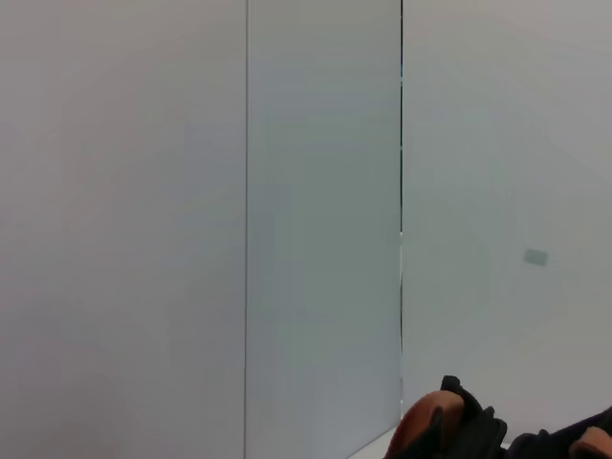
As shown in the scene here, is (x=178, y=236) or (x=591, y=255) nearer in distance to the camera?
(x=178, y=236)

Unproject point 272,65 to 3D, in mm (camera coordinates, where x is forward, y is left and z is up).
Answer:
(671, 32, 191)

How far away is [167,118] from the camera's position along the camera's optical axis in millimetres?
539

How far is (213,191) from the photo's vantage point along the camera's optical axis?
1.930 feet

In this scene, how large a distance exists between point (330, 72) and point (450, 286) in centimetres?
37.8

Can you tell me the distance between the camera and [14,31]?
1.387ft

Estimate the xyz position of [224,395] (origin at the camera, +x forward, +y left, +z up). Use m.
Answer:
(0.602, 0.078, -0.168)

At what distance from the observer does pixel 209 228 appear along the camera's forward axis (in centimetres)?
58.4

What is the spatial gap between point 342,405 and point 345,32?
50.9 centimetres

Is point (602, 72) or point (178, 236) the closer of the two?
point (178, 236)

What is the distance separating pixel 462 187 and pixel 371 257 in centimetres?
18.0

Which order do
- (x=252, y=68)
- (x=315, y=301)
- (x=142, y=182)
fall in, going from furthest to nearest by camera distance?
(x=315, y=301)
(x=252, y=68)
(x=142, y=182)

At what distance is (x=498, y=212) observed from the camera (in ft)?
2.843

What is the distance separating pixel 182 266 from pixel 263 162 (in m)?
0.168

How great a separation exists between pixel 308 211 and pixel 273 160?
90mm

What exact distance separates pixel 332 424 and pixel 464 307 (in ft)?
0.911

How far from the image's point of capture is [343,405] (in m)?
0.796

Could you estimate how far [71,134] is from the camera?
1.503 ft

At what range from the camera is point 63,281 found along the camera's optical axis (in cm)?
45.2

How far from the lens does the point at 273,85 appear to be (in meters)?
0.670

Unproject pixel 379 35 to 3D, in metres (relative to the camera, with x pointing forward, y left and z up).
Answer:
(0.879, -0.119, 0.295)

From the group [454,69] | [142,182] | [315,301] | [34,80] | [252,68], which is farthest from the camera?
[454,69]
